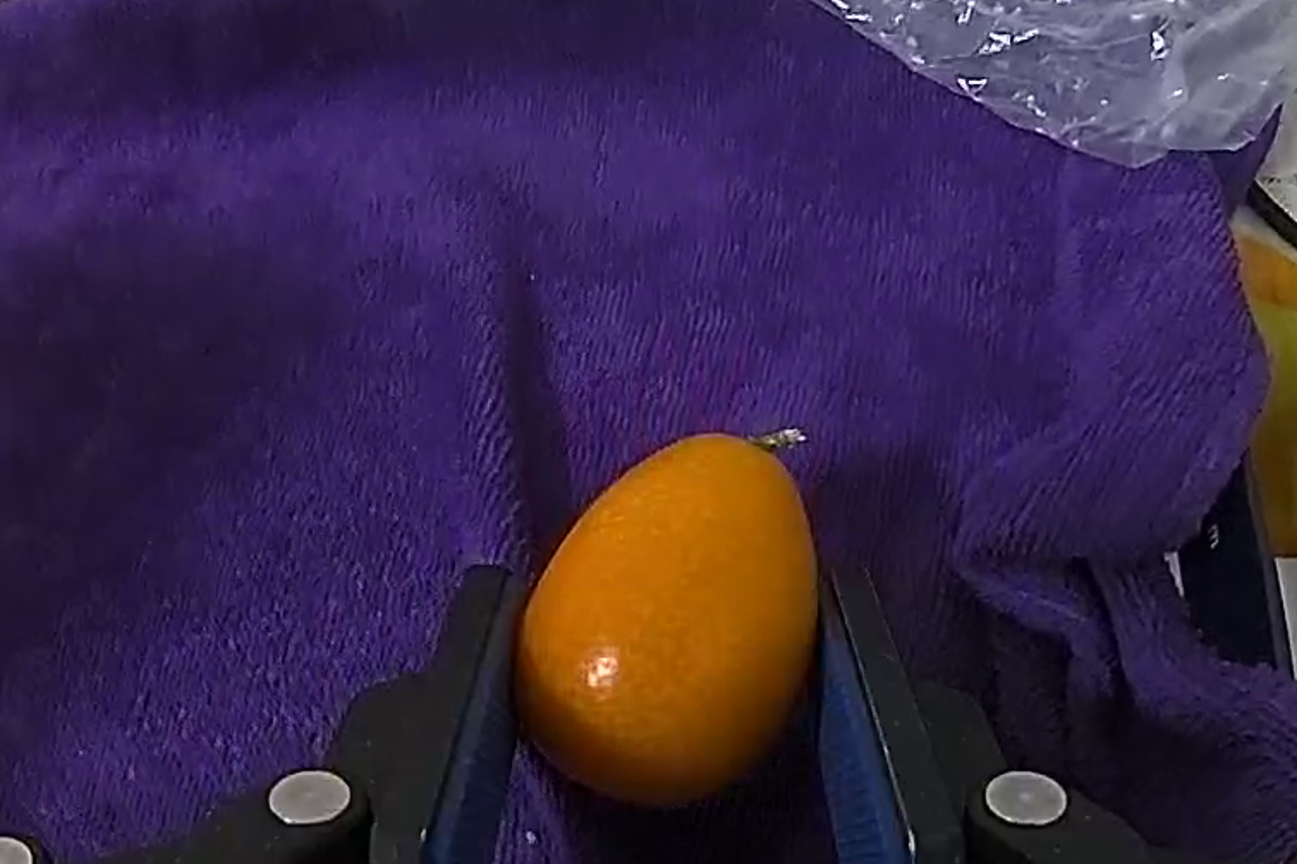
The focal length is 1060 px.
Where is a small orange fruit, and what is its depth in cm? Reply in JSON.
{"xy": [669, 629], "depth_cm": 9.6}
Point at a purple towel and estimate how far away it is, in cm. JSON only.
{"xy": [153, 327], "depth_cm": 17.8}
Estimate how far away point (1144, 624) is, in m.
0.109
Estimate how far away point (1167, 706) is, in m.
0.099
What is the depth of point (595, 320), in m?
0.166
